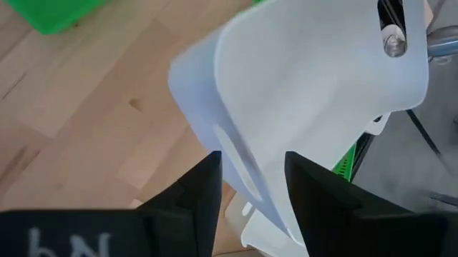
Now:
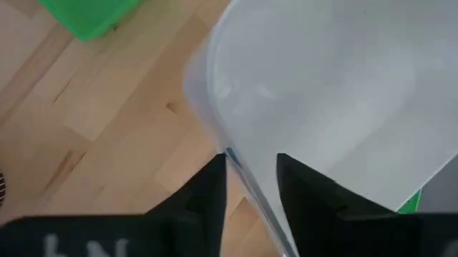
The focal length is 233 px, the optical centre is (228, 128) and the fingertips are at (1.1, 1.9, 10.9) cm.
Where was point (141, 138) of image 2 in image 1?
[103, 134]
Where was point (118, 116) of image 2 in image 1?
[79, 111]
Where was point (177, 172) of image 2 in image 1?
[141, 168]
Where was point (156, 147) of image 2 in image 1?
[119, 143]
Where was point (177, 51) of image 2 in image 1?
[140, 51]
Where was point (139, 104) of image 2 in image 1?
[102, 101]
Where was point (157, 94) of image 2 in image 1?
[120, 92]
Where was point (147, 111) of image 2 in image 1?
[109, 108]
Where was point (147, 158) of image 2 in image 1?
[110, 155]
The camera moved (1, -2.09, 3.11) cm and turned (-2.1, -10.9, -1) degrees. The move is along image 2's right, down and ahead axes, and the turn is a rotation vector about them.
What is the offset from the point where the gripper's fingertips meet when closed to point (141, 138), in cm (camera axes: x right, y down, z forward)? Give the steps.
In image 1: (103, 134)
Lens distortion: small
Without the rotation = (103, 134) rotated by (2.1, 10.9, 1) degrees = (155, 124)
Parallax in x = 155 - 141 = 14 px
Pixels from centre = 155 - 228 = -73 px
Depth = (focal length × move right - pixels from centre × move ahead) / parallax = (233 × 1 - (-73) × 3.11) / 14 = (233 - (-227.03)) / 14 = 460.03 / 14 = 32.9 cm
Right of the camera = (x - centre x) × depth / focal length = (141 - 228) × 32.9 / 233 = -12.3 cm
Down from the camera = (y - centre y) × depth / focal length = (138 - 128) × 32.9 / 233 = 1.4 cm
From the fingertips = (right, down, depth) - fingertips = (-12.3, 1.4, 32.9) - (1.1, 1.9, 10.9) = (-13.4, -0.5, 22.0) cm
Would the fingertips close on that exact spot? no
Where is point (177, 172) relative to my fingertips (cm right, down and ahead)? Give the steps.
In image 1: (141, 168)
Lens distortion: small
Without the rotation = (141, 168) rotated by (2.1, 10.9, 1) degrees = (188, 156)
Parallax in y = 156 - 172 = -16 px
Pixels from centre = 156 - 128 = 28 px
Depth = (focal length × move down - pixels from centre × move ahead) / parallax = (233 × (-2.09) - 28 × 3.11) / (-16) = (-486.97 - 87.08) / (-16) = -574.05 / (-16) = 35.9 cm
Right of the camera = (x - centre x) × depth / focal length = (177 - 228) × 35.9 / 233 = -7.9 cm
Down from the camera = (y - centre y) × depth / focal length = (172 - 128) × 35.9 / 233 = 6.8 cm
From the fingertips = (right, down, depth) - fingertips = (-7.9, 6.8, 35.9) - (1.1, 1.9, 10.9) = (-9.0, 4.9, 25.0) cm
Would the fingertips close on that exact spot? no
